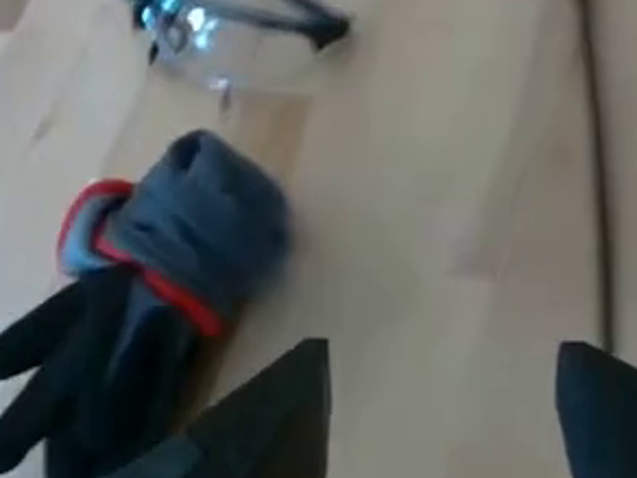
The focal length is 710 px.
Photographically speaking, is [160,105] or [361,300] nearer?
[361,300]

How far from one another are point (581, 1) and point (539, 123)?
0.063 meters

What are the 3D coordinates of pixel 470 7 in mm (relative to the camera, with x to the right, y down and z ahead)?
(68, -103, 311)

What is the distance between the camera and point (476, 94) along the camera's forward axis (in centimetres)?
29.2

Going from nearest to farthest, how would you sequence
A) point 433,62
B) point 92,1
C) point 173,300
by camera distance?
point 173,300 < point 433,62 < point 92,1

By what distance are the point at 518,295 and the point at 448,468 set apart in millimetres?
66

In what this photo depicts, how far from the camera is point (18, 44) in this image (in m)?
0.388

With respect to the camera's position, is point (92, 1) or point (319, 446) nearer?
point (319, 446)

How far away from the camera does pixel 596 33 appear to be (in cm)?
28.6

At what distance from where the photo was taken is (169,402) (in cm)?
25.6

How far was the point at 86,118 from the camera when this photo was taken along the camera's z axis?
351 millimetres

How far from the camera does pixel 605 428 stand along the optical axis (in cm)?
8.4

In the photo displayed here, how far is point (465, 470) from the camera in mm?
234

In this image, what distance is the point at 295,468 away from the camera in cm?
8.2

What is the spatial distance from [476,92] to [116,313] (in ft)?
0.545

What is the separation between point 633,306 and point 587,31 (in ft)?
0.398

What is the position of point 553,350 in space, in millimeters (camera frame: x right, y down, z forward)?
(82, 39, 241)
